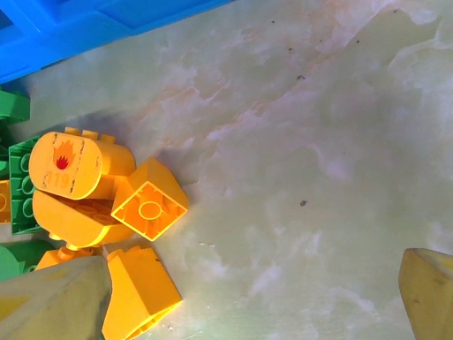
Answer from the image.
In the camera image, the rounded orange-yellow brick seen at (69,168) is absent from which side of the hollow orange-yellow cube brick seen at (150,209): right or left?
right
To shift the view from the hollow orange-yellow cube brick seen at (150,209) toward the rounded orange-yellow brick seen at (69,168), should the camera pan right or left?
left
